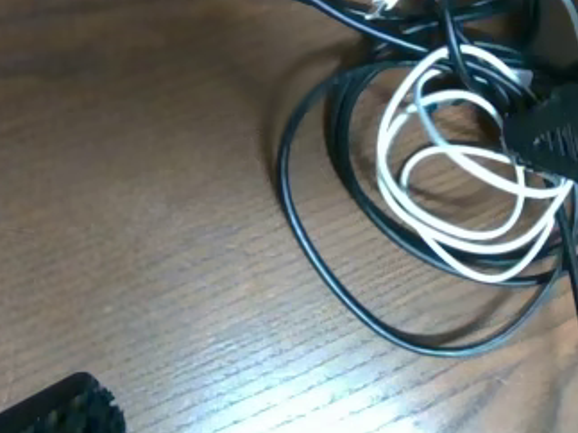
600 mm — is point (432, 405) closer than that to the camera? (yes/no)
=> yes
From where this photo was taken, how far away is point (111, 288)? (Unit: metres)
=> 0.224 m
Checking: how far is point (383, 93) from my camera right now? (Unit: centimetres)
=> 24.2 cm
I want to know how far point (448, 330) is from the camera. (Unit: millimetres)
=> 244 mm
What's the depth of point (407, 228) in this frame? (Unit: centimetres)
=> 24.2 cm
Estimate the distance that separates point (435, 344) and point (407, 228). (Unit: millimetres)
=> 51 mm
